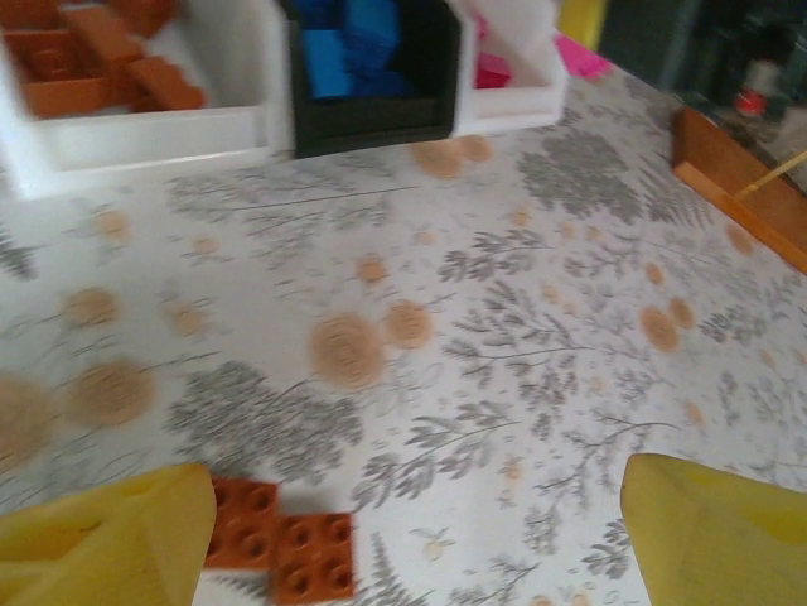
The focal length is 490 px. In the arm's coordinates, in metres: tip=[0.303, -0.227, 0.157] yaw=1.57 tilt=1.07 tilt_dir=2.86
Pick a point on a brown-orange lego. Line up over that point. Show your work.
Brown-orange lego: pixel (315, 543)
Going straight down, the gripper lands at: (278, 543)
Error right in the image ≈ 0.015 m
Error up in the image ≈ 0.001 m
Image right, in the arm's axes = (cos(yaw), sin(yaw)) = (cos(1.57), sin(1.57)) = (0.001, 1.000)
Image up, in the arm's axes = (-sin(yaw), cos(yaw)) = (-1.000, 0.001)
Move = error right · image right + error up · image up = 0.015 · (0.001, 1.000) + 0.001 · (-1.000, 0.001) = (-0.001, 0.015) m
Goal = tip + move = (0.303, -0.227) + (-0.001, 0.015) = (0.302, -0.212) m
Distance to move = √((-0.001)² + 0.015²) = 0.015 m
Lined up already (within 0.02 m)? 0.015 < 0.02, so yes
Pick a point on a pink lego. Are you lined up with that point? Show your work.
Pink lego: pixel (494, 75)
Going straight down, the gripper lands at: (278, 543)
Error right in the image ≈ 0.117 m
Error up in the image ≈ 0.325 m
Image right, in the arm's axes = (cos(yaw), sin(yaw)) = (cos(1.57), sin(1.57)) = (0.001, 1.000)
Image up, in the arm's axes = (-sin(yaw), cos(yaw)) = (-1.000, 0.001)
Move = error right · image right + error up · image up = 0.117 · (0.001, 1.000) + 0.325 · (-1.000, 0.001) = (-0.325, 0.117) m
Goal = tip + move = (0.303, -0.227) + (-0.325, 0.117) = (-0.022, -0.110) m
Distance to move = √((-0.325)² + 0.117²) = 0.345 m
Lined up (within 0.02 m)? 0.345 ≥ 0.02, so no
